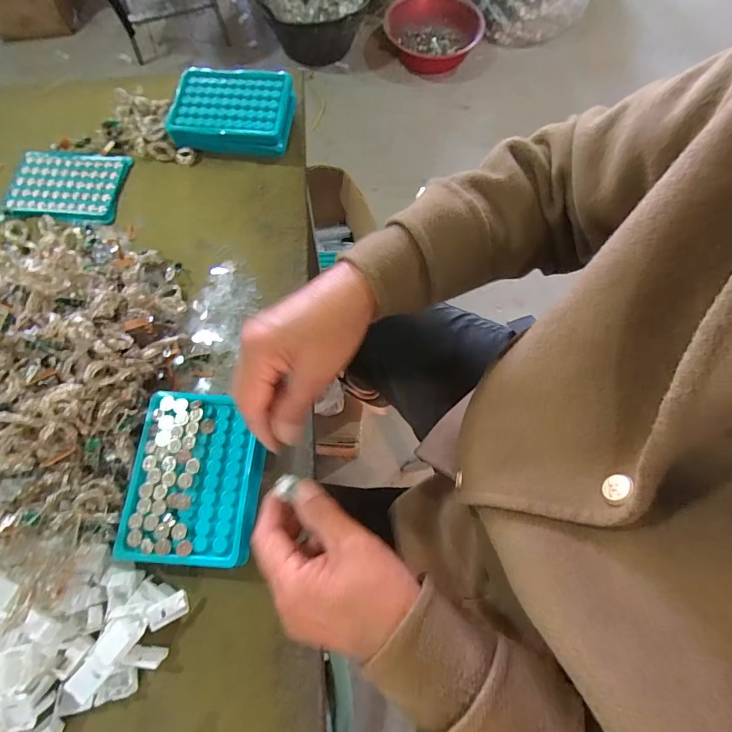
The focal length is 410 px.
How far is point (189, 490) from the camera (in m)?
0.324
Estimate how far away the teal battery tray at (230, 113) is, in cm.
48.4
